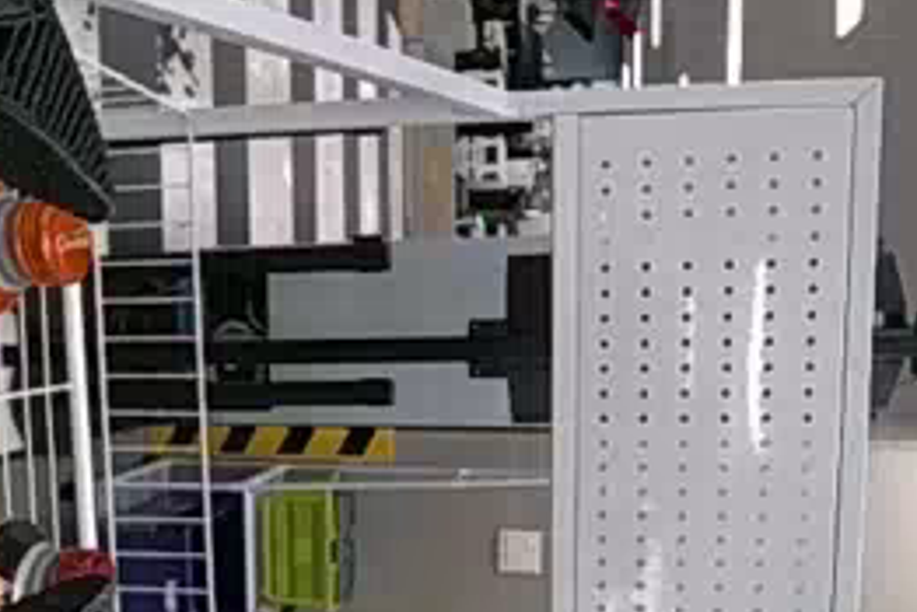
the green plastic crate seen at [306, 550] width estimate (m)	0.220
